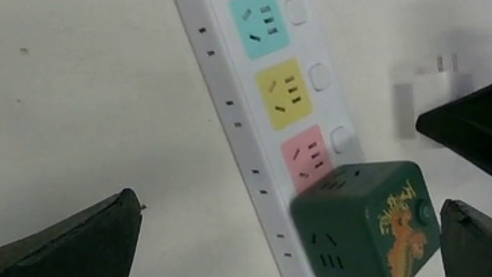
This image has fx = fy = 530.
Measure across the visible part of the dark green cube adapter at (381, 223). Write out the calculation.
Physical size ≈ 7.4 cm
Edges: (307, 252), (431, 205)
Size in the image = √((431 - 307)² + (252 - 205)²) = 133 px
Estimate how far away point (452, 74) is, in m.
0.43
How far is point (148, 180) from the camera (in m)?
0.27
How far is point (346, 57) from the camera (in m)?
0.39
